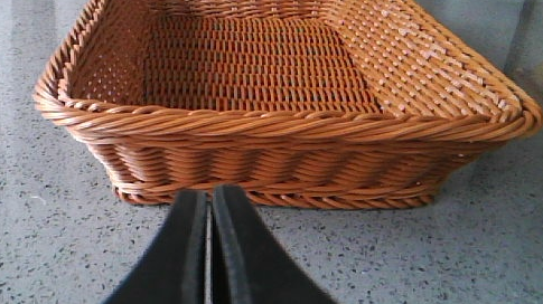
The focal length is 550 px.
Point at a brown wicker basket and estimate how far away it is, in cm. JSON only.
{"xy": [290, 78], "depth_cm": 41.5}
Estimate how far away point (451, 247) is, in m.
0.269
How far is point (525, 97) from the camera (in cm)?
26.8
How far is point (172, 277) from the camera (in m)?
0.077
